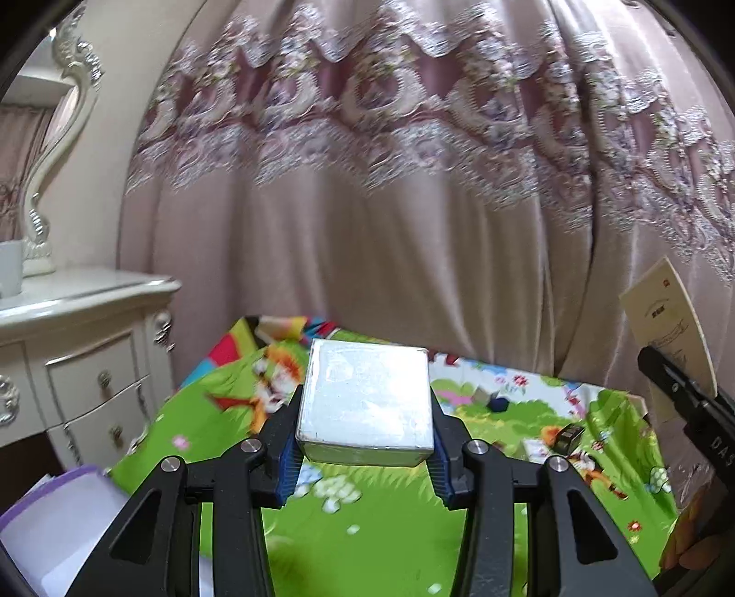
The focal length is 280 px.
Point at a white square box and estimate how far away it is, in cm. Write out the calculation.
Location: (365, 400)
Endpoints: (301, 399), (431, 410)
Size in the image = √((431 - 301)² + (410 - 399)²) = 130 px
Real size ≈ 4.4 cm
Depth = focal length · real size / size in the image = 280 · 4.4 / 130 = 9.5 cm
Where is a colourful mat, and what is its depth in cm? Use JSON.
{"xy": [368, 519], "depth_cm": 26.0}
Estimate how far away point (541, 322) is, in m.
0.619
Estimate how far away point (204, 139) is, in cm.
54.8
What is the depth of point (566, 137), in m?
0.439
